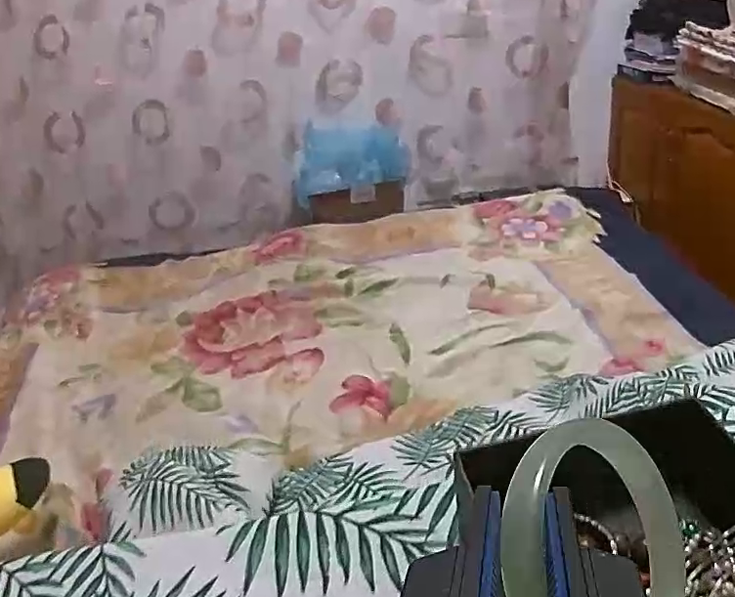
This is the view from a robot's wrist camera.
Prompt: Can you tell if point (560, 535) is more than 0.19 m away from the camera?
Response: no

